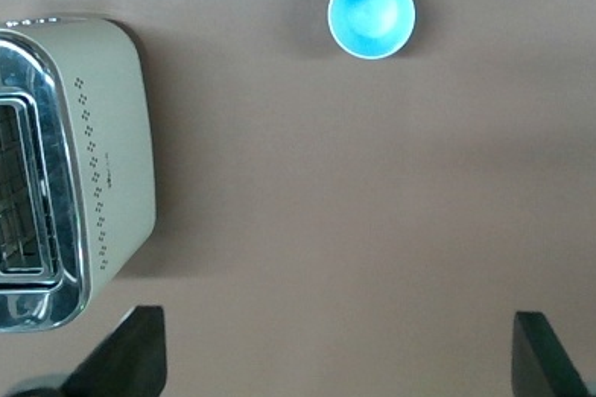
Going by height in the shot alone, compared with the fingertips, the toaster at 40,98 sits higher.
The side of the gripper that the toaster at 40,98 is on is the left.
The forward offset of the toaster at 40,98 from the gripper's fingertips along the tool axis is 28.0 centimeters.
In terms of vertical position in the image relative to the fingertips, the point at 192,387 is further down.
